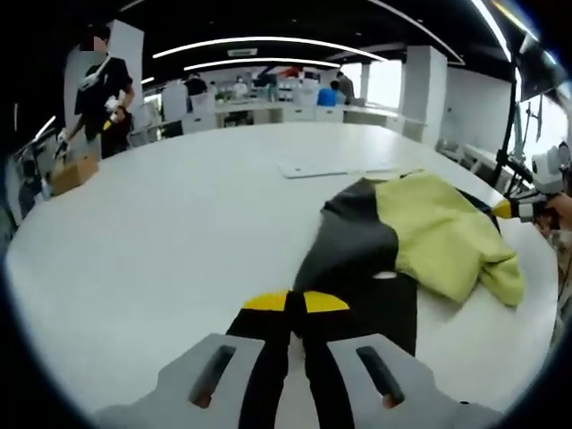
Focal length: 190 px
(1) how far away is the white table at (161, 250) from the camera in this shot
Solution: Around 7.6 inches
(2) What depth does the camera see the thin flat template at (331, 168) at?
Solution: Around 15.5 inches
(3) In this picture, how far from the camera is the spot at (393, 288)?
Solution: Around 5.9 inches
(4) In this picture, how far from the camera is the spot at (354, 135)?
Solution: Around 27.9 inches
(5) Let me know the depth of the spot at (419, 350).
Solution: Around 3.9 inches
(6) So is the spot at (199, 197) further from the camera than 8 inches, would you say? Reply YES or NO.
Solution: YES
